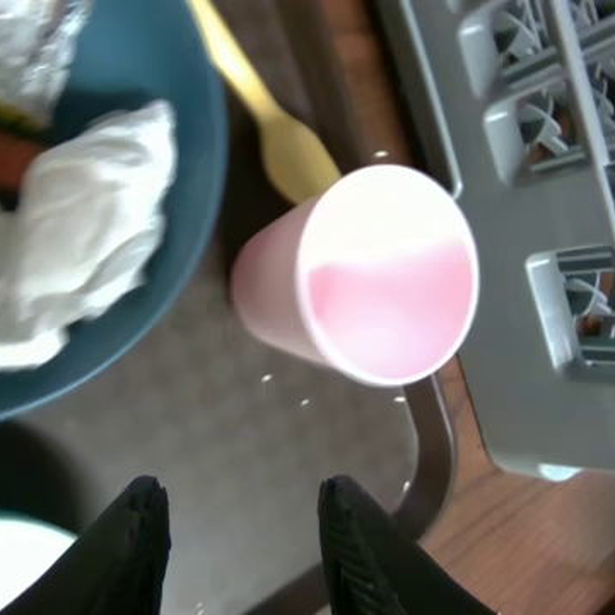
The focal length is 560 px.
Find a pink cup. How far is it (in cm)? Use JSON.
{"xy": [354, 284], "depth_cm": 24.9}
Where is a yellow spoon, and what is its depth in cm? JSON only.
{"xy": [299, 168], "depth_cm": 26.4}
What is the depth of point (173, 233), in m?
0.21
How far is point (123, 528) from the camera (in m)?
0.07
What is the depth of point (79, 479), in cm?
22.9
